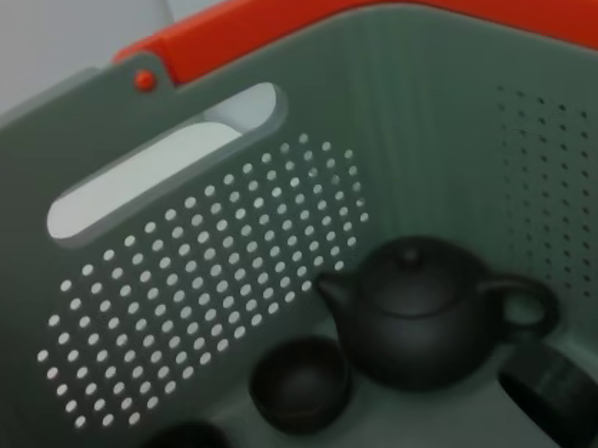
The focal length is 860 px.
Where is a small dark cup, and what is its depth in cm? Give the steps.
Pixel: (302, 384)
Edge pixels: (257, 409), (344, 365)
Apparent size = √((344 − 257)² + (409 − 365)²) = 97 px
Physical size ≈ 4.7 cm
Distance = focal length × physical size / apparent size = 860 × 4.7 / 97 = 41.7 cm
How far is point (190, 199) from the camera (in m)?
0.39
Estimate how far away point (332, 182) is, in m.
0.43
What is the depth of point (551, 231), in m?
0.41
